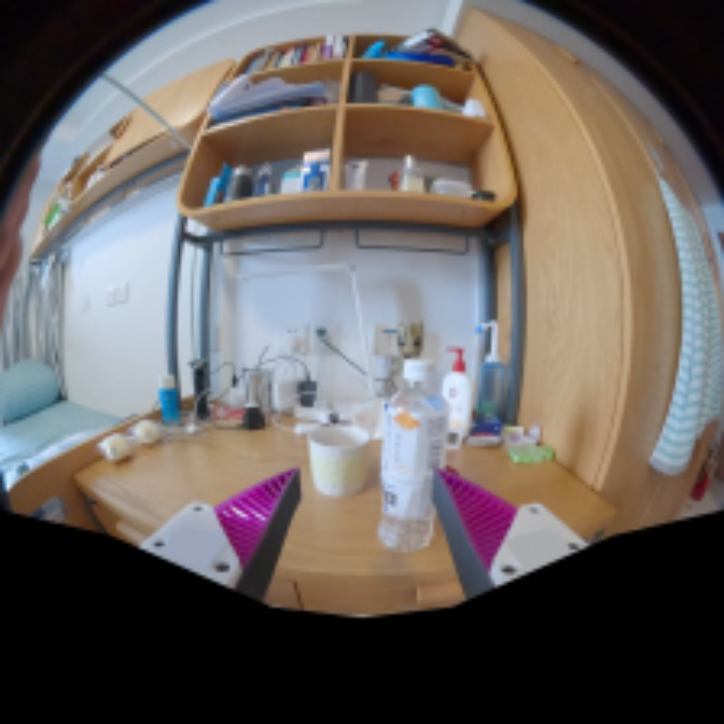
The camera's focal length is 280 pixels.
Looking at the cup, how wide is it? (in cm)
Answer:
7.9 cm
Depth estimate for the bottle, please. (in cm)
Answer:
22.8 cm
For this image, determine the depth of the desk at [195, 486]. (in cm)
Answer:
34.7 cm
